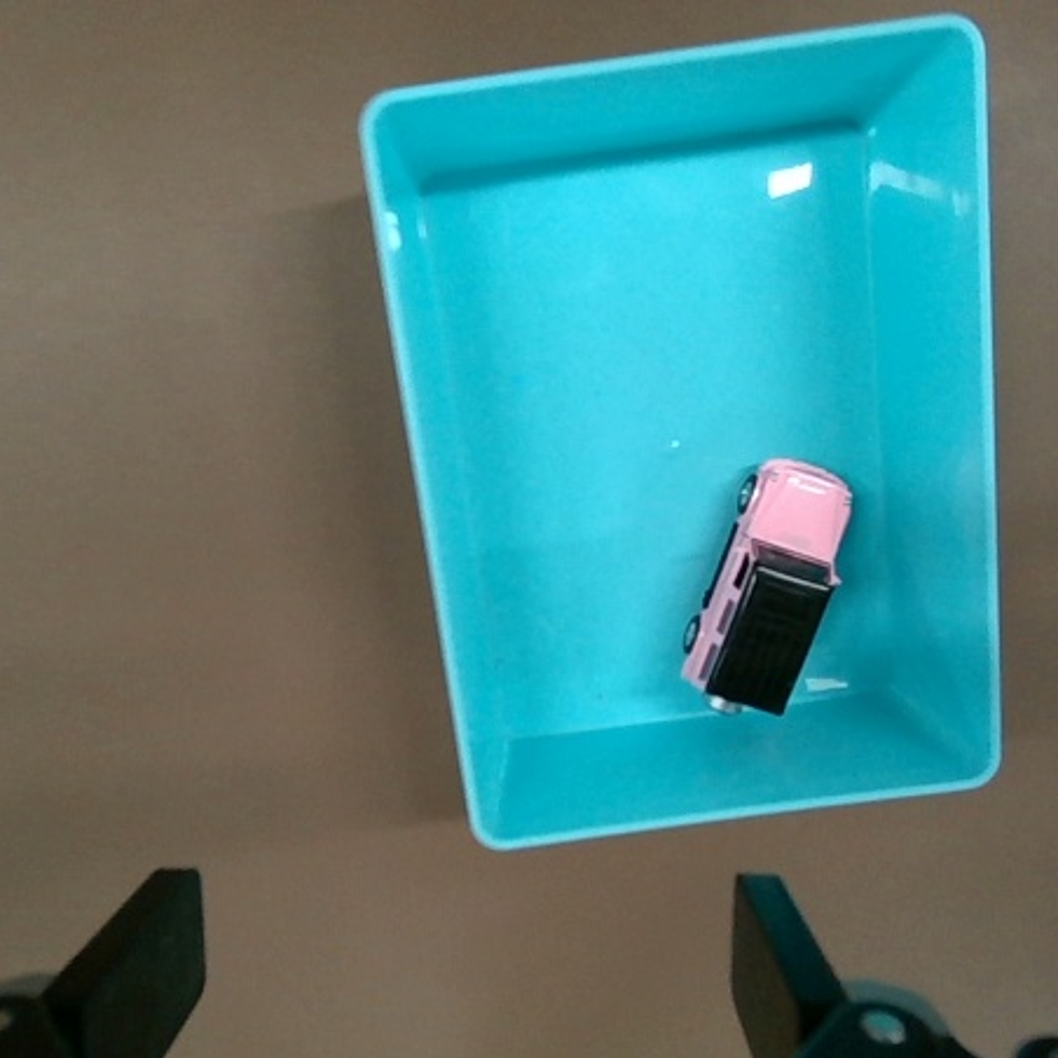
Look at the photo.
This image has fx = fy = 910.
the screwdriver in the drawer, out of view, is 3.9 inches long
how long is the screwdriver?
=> 3.9 inches
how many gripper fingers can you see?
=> two
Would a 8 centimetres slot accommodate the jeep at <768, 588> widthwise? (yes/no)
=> Yes.
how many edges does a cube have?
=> 12 edges
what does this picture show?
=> a pink toy car with a black roof sits inside a turquoise plastic tray on a brown surface, with dark gripper fingers at the bottom edge.
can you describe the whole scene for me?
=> a camera looks down on a plain brown surface with a deep turquoise tray on it. a small pink and black toy vehicle is in the lower right part of the tray, and the rest of the tray is empty. two dark gripper fingers poke in from the bottom corners of the view.
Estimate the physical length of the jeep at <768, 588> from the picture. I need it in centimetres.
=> 13.1 centimetres.
